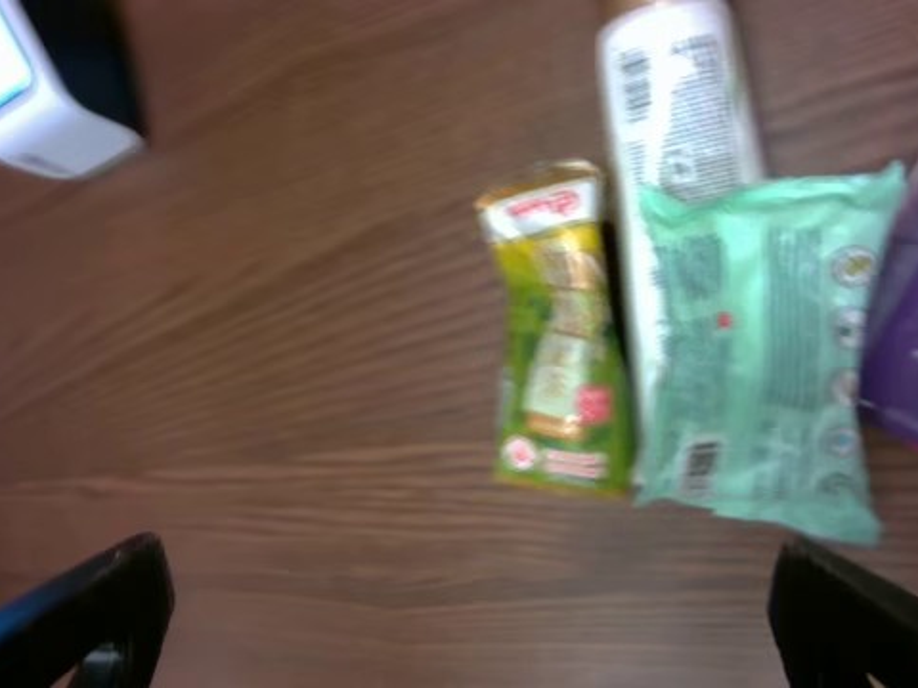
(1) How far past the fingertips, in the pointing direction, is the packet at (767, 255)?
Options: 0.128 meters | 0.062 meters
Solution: 0.128 meters
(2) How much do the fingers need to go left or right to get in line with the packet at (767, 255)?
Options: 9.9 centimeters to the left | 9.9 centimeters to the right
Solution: 9.9 centimeters to the right
